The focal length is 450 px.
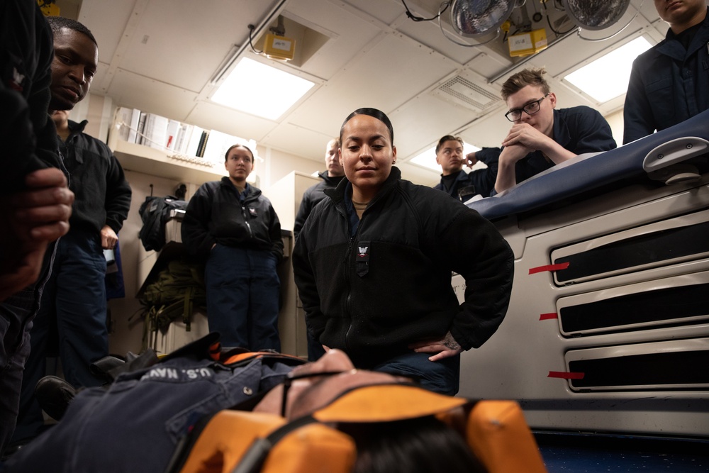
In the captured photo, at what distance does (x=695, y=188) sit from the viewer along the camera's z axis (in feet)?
4.70

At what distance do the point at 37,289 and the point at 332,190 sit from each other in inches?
38.9

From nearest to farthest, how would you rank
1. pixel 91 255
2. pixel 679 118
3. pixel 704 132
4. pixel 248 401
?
pixel 248 401 < pixel 704 132 < pixel 679 118 < pixel 91 255

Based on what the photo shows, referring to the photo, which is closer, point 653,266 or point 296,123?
point 653,266

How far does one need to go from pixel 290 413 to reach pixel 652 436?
4.66ft

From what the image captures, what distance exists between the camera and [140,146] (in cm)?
405

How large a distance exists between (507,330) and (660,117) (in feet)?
3.76

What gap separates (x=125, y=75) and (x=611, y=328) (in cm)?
417

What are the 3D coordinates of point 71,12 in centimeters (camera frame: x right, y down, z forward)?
(-213, -168, 336)

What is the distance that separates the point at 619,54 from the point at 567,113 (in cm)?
245

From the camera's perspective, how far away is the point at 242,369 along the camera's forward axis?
85 cm

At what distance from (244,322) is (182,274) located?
0.70 metres

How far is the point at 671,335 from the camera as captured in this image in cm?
144

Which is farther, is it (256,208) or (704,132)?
(256,208)

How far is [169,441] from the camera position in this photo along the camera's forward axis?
2.18 feet

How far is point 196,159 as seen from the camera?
434 cm

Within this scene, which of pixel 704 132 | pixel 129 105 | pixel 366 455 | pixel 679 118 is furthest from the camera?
pixel 129 105

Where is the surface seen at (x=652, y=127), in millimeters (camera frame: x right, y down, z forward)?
(1352, -495, 2031)

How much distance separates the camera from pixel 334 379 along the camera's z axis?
0.63 m

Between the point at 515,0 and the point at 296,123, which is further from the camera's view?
the point at 296,123

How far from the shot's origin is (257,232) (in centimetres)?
322

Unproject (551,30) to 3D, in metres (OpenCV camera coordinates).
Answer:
(1.63, -1.71, 3.71)

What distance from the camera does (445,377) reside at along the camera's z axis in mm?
1395
